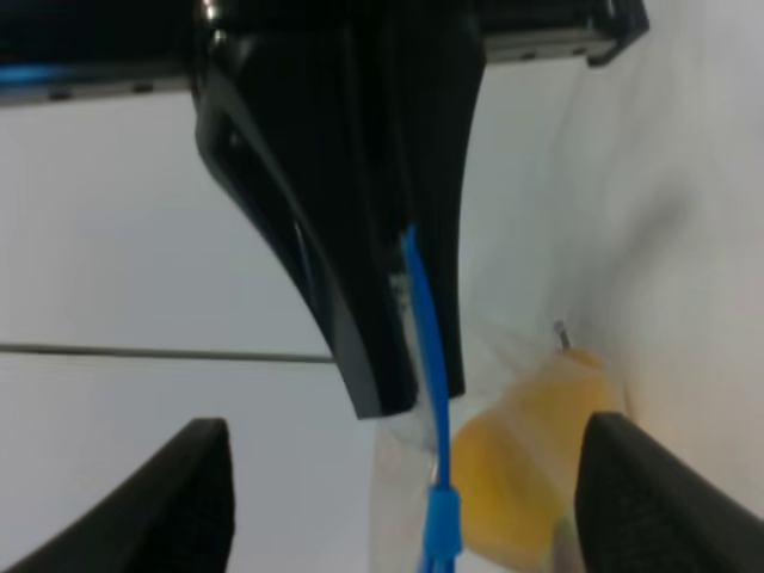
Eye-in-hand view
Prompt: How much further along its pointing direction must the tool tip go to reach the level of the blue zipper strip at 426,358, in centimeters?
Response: Approx. 2.3 centimeters

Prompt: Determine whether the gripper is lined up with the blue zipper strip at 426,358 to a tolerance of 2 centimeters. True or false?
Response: True

